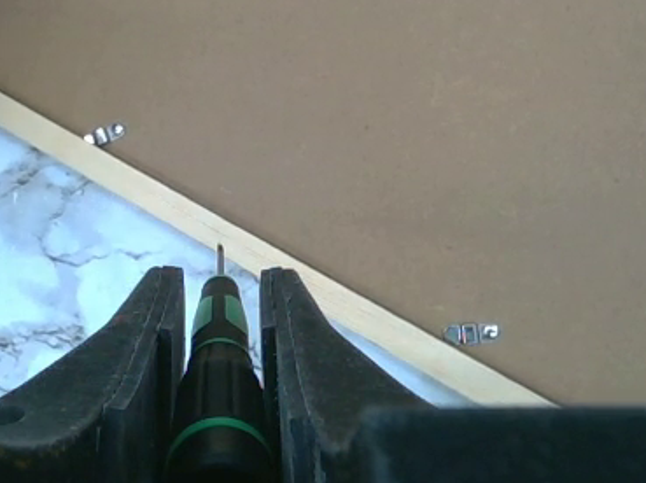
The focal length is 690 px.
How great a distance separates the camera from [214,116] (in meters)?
0.31

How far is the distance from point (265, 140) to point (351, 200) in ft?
0.16

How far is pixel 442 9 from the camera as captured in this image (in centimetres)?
30.2

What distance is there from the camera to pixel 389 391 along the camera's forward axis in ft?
0.28

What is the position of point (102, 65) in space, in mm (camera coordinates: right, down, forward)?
(-108, -86, 323)

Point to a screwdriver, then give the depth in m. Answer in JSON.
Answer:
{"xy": [212, 420], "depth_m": 0.093}

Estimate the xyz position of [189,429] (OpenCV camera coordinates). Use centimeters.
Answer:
(-1.8, 2.5, 9.3)

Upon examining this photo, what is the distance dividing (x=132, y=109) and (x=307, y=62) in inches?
3.41

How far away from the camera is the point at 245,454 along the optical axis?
88 millimetres

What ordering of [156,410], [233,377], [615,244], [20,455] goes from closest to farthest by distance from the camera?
1. [20,455]
2. [156,410]
3. [233,377]
4. [615,244]

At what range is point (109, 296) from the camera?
1.065 ft

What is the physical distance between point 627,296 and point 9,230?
284mm

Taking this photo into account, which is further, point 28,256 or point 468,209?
point 28,256

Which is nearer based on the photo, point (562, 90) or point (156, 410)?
point (156, 410)

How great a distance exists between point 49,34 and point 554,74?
239mm

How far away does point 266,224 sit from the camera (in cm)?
30.6

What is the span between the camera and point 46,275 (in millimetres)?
330

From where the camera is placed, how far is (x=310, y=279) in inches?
11.74
